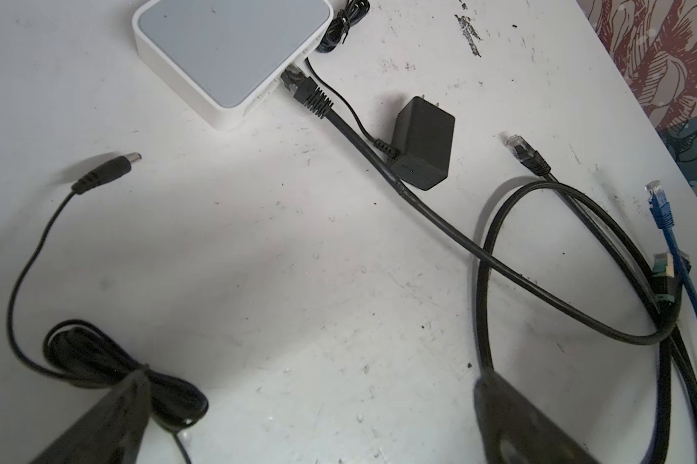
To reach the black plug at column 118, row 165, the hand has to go left.
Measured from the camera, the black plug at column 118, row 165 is 0.155 m away.
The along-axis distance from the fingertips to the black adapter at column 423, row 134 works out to 0.151 m.
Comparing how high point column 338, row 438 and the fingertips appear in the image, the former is lower.
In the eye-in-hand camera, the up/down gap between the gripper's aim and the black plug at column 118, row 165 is 0.029 m up.
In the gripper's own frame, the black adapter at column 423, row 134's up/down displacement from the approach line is 0.022 m up.
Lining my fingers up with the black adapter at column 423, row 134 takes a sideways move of 0.077 m right.
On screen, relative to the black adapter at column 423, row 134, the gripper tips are lower.
